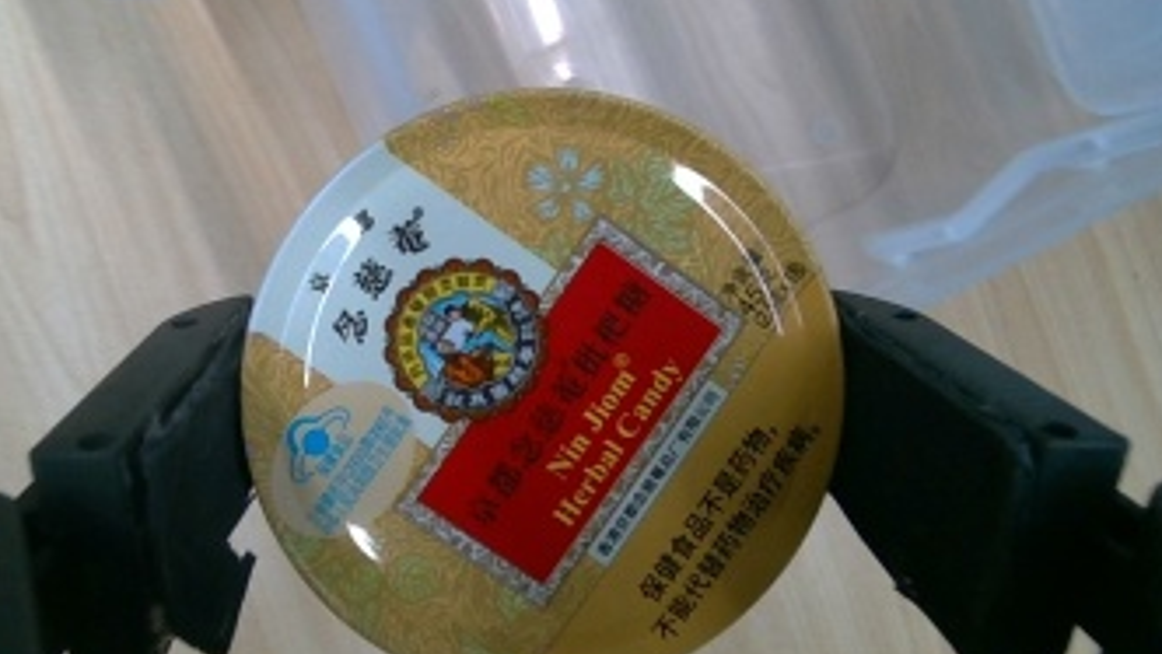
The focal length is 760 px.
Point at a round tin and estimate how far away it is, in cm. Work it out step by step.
Pixel: (547, 365)
Edges: (246, 391), (841, 391)
Span in the image = 841 - 246 = 595 px
Actual span ~ 6.6 cm
Distance = focal length * actual span / span in the image = 760 * 6.6 / 595 = 8.4 cm
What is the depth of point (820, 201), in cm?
25.7
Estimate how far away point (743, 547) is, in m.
0.084
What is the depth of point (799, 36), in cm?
25.6
